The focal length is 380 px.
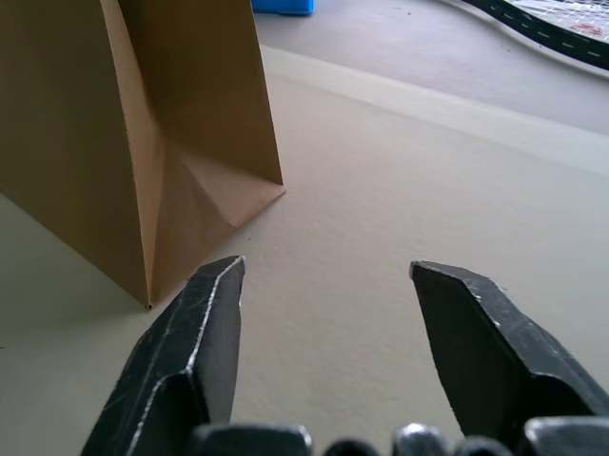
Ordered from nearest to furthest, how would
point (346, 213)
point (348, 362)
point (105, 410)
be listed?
point (105, 410), point (348, 362), point (346, 213)

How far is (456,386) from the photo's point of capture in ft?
0.26

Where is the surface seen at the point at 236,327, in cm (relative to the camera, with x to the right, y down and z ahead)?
(-1.5, 2.3, 8.7)

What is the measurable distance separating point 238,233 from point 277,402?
0.09 metres

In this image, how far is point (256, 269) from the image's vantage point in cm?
17.5

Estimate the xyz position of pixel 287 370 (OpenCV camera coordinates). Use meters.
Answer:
(-0.004, 0.053, 0.138)

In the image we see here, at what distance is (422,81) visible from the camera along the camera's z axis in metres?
0.31

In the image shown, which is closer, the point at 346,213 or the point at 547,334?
the point at 547,334

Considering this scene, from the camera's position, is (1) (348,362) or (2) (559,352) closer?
(2) (559,352)

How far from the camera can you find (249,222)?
196 millimetres

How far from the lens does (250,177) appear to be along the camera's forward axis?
215mm

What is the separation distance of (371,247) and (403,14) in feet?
1.12

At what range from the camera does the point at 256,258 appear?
0.18 metres

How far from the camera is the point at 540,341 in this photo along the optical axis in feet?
0.20

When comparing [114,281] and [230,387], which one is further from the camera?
[114,281]

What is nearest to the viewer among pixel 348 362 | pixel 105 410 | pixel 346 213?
pixel 105 410

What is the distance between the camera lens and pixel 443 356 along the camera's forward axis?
0.276 ft

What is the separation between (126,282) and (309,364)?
8.9cm

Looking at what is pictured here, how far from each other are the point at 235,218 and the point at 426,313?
0.409ft

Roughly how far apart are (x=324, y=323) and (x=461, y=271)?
3.14 inches

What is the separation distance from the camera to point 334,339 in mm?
148

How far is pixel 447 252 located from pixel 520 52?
0.931ft

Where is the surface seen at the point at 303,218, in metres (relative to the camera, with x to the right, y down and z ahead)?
(0.002, -0.005, 0.200)
